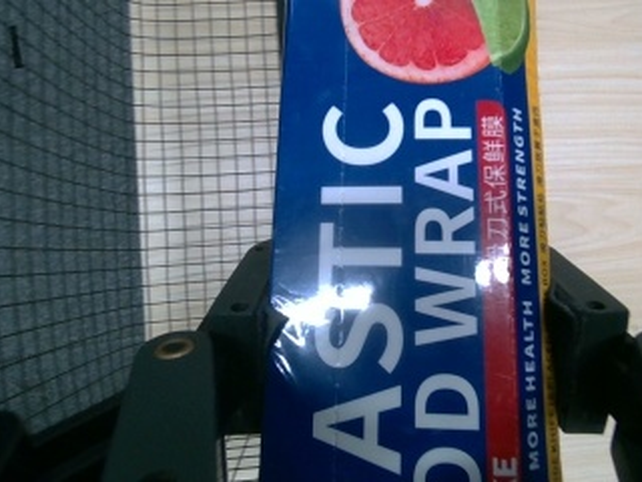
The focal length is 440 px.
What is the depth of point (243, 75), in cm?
35.9
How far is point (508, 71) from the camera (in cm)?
8.2
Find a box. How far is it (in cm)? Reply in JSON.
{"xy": [410, 398], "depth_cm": 7.2}
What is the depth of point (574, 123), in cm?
37.6
